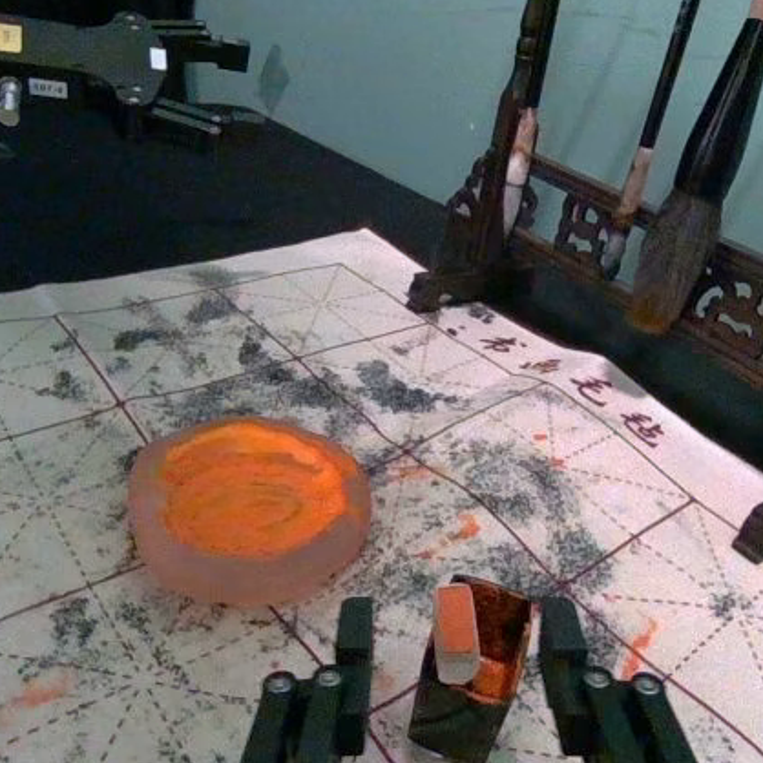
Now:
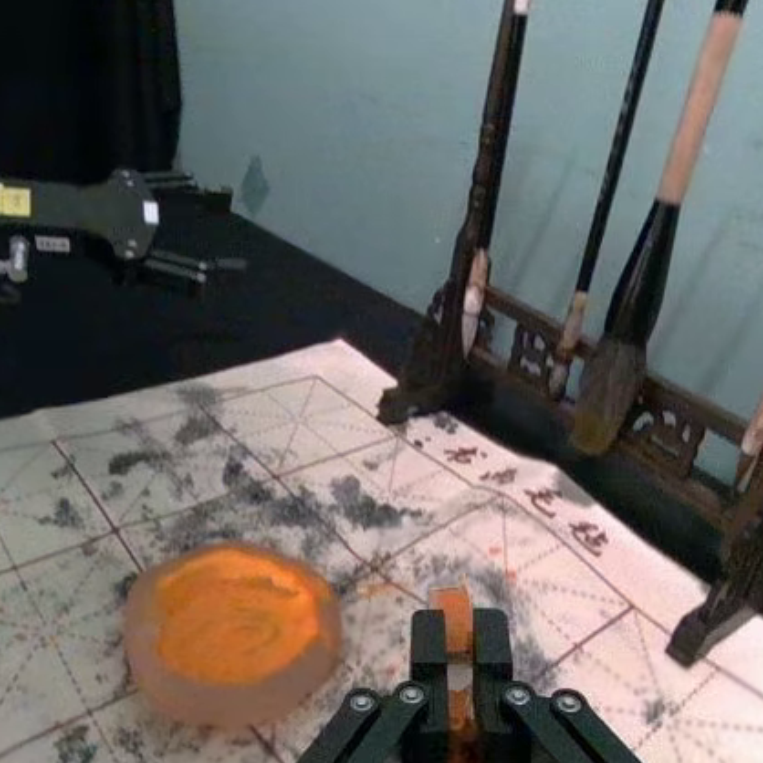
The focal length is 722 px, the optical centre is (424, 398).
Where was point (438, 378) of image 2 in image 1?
[475, 263]
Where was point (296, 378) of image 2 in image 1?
[318, 265]
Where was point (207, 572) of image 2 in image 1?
[220, 446]
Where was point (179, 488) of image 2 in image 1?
[192, 365]
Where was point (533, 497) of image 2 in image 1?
[581, 386]
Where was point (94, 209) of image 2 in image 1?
[93, 50]
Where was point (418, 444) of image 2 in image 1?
[452, 332]
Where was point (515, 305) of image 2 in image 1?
[565, 173]
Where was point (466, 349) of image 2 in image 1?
[507, 227]
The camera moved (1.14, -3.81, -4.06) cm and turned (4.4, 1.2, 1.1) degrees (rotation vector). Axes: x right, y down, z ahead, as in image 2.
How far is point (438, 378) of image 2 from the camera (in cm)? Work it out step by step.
Same point in image 1: (475, 263)
Lens distortion: small
With the camera's turn undone = (475, 263) rotated by (-4.4, -1.2, -1.1) degrees = (457, 319)
Disparity in y = 319 - 378 = -59 px
Pixels from centre = 319 - 398 = -79 px
Depth = (focal length * move down - pixels from centre * move ahead) / disparity = (722 * (-3.81) - (-79) * (-4.06)) / (-59) = (-2750.82 - 320.74) / (-59) = -3071.56 / (-59) = 52.1 cm
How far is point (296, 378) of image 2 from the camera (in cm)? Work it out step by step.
Same point in image 1: (318, 265)
Lens distortion: small
With the camera's turn undone = (318, 265) rotated by (-4.4, -1.2, -1.1) degrees = (302, 323)
Disparity in y = 323 - 378 = -55 px
Pixels from centre = 323 - 398 = -75 px
Depth = (focal length * move down - pixels from centre * move ahead) / disparity = (722 * (-3.81) - (-75) * (-4.06)) / (-55) = (-2750.82 - 304.5) / (-55) = -3055.32 / (-55) = 55.6 cm
